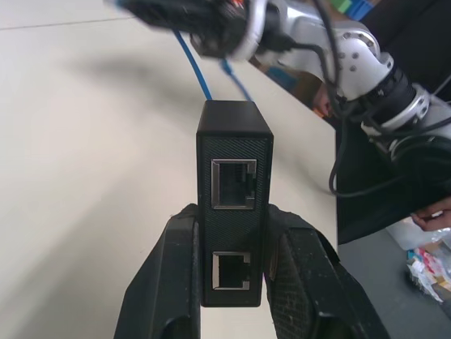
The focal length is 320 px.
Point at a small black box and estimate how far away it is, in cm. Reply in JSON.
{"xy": [234, 137], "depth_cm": 8.0}
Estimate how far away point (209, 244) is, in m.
0.09
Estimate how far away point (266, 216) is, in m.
0.09
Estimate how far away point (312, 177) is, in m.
0.47
